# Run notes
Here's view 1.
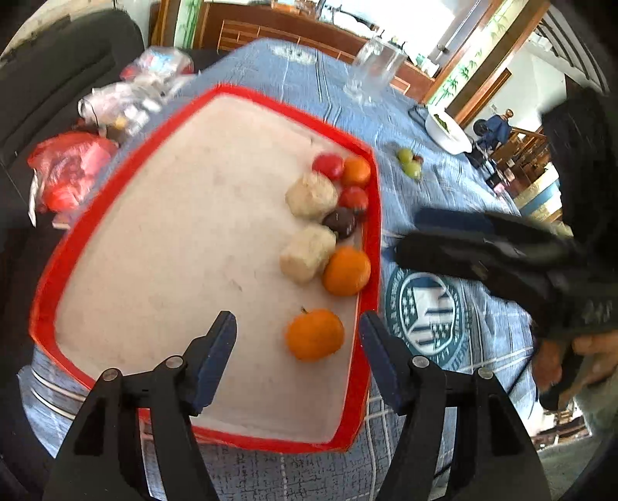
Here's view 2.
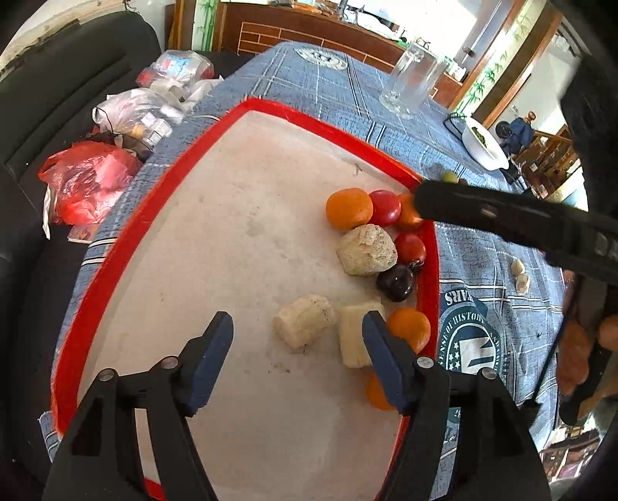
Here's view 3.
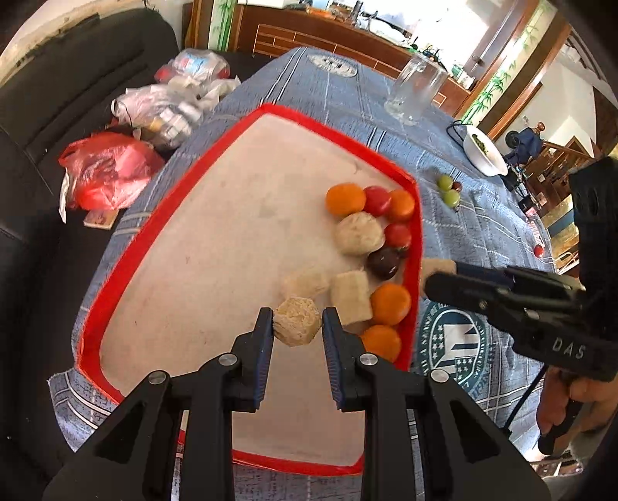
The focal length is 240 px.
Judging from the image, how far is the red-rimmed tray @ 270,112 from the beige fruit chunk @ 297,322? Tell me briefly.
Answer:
Close to 231 millimeters.
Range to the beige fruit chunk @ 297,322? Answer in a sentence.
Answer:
It's about 108 millimeters away.
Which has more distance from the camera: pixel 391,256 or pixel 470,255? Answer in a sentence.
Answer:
That's pixel 470,255.
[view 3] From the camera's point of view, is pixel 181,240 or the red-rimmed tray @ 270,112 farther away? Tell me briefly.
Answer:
Probably the red-rimmed tray @ 270,112.
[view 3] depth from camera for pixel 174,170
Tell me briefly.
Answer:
Somewhere near 185 millimeters.
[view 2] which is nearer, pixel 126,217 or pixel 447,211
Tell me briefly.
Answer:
Closer: pixel 447,211
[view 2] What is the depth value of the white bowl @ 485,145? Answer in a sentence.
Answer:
The white bowl @ 485,145 sits about 365 millimeters away.
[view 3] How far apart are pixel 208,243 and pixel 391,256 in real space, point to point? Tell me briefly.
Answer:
Roughly 148 millimeters.
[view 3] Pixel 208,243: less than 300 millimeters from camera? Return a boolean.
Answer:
true
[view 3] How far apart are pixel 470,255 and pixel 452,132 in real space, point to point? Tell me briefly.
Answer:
roughly 436 millimeters
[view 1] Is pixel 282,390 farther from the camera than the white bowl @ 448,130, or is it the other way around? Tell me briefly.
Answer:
Looks like the white bowl @ 448,130.
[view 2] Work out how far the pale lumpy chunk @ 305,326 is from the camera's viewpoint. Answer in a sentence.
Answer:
It's 125 millimeters away.
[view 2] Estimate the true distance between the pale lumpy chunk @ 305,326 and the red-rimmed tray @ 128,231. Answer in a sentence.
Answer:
I get 112 millimeters.
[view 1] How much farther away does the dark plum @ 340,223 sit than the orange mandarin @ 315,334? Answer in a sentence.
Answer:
I'd say 62 millimeters.
